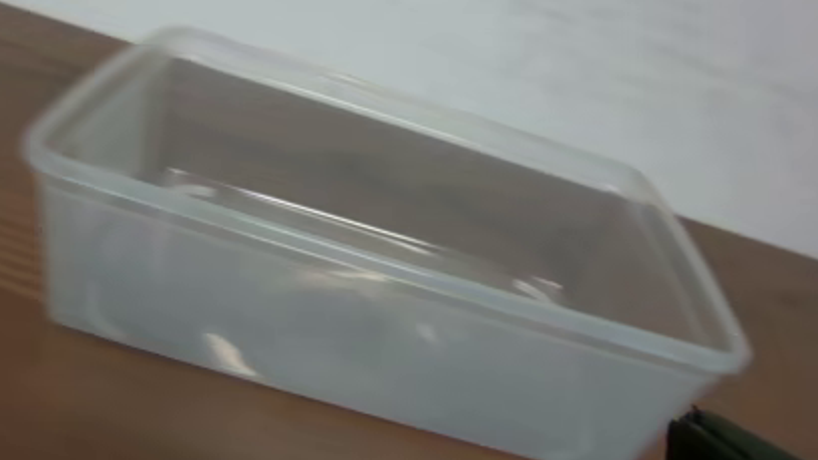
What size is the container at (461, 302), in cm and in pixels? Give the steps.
True size ≈ 30.3 cm
Edge pixels: (25, 145), (741, 366)
Size in pixels = √((741 - 25)² + (366 - 145)²) = 749 px
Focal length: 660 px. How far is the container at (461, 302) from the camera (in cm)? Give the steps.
Depth = focal length · true size / size in pixels = 660 · 30.3 / 749 = 26.7 cm
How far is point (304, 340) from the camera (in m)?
0.291
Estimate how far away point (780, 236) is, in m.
0.636
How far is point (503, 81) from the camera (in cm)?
59.0
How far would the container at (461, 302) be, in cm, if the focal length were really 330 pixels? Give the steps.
Depth = focal length · true size / size in pixels = 330 · 30.3 / 749 = 13.3 cm
